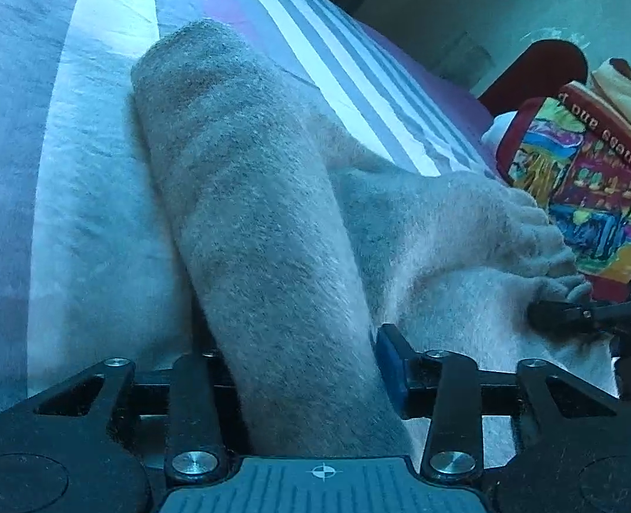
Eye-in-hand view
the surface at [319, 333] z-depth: 105 millimetres.
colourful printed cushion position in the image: [612, 183]
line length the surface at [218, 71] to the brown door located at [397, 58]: Brown door not found.
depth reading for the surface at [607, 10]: 1158 millimetres.
